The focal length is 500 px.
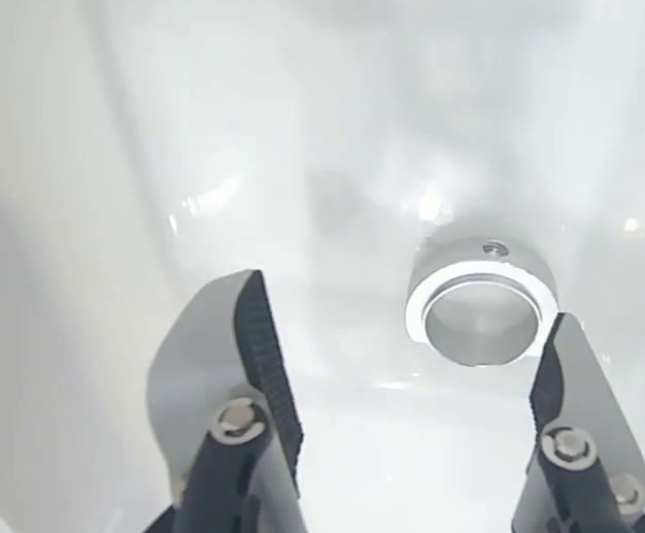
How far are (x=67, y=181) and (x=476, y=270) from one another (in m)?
0.136

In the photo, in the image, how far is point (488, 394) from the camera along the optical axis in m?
0.187

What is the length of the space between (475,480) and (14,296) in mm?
211

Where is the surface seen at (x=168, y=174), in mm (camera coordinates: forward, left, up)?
(165, 47, 28)

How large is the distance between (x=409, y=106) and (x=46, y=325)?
170mm

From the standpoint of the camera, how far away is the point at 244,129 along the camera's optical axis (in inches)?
5.90

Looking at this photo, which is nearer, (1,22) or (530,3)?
(530,3)

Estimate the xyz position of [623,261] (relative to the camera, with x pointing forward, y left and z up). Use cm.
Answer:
(14.1, -9.3, 0.3)

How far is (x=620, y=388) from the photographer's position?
0.554 ft

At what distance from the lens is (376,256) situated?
0.533 feet

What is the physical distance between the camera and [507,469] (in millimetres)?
212

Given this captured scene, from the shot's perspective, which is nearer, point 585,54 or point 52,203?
point 585,54

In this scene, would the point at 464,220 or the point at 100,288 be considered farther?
the point at 100,288

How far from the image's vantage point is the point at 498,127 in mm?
130

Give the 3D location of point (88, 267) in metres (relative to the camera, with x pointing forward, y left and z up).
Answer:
(0.198, 0.087, -0.001)

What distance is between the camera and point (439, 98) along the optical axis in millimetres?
130

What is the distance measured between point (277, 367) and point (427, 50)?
0.085 metres

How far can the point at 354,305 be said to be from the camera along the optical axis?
177 mm

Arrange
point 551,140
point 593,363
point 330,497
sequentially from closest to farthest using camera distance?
point 593,363 < point 551,140 < point 330,497

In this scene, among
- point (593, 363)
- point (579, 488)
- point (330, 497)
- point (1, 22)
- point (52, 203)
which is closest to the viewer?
point (579, 488)

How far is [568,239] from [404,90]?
0.065 meters

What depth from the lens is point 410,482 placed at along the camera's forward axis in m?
0.236
